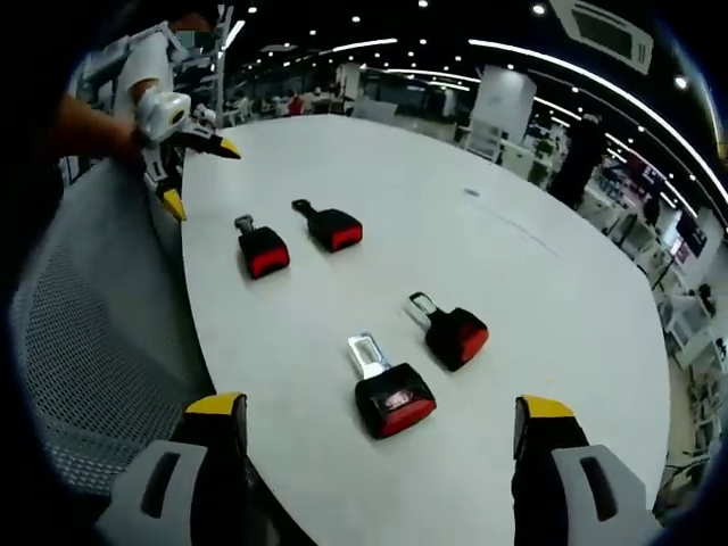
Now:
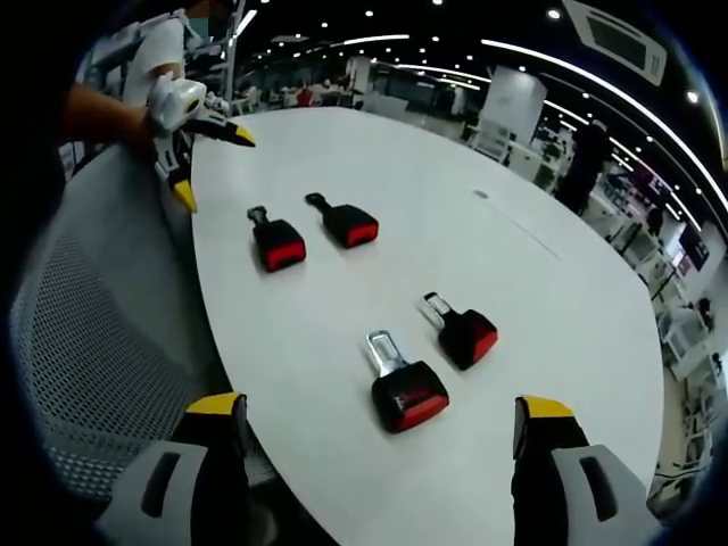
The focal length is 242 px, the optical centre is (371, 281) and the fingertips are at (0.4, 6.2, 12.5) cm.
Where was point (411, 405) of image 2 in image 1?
[394, 409]
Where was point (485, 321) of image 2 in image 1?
[473, 319]
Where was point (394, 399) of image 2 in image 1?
[377, 404]
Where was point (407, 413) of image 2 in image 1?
[391, 418]
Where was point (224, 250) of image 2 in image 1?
[212, 259]
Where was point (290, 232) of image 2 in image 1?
[274, 239]
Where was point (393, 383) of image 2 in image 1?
[376, 387]
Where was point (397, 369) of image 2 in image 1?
[380, 371]
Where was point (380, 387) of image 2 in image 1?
[363, 391]
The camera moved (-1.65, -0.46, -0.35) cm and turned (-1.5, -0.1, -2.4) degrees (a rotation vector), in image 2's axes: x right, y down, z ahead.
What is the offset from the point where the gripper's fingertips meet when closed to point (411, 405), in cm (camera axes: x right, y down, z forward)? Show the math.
Match in image 1: (394, 409)
Lens distortion: too large to triangulate
Estimated depth ≈ 16.3 cm
Right of the camera ≈ 3.0 cm
Down from the camera ≈ 9.3 cm
From the fingertips = (right, down, depth) − fingertips = (3.0, 9.3, 16.3) − (0.4, 6.2, 12.5) = (2.6, 3.1, 3.8) cm
Would closing now pinch that exact spot? no
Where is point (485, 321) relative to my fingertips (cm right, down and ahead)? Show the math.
Match in image 1: (473, 319)
Lens distortion: too large to triangulate
Estimated depth ≈ 22.3 cm
Right of the camera ≈ 11.5 cm
Down from the camera ≈ 4.0 cm
From the fingertips = (right, down, depth) − fingertips = (11.5, 4.0, 22.3) − (0.4, 6.2, 12.5) = (11.1, -2.2, 9.8) cm
Would closing now pinch that exact spot? no
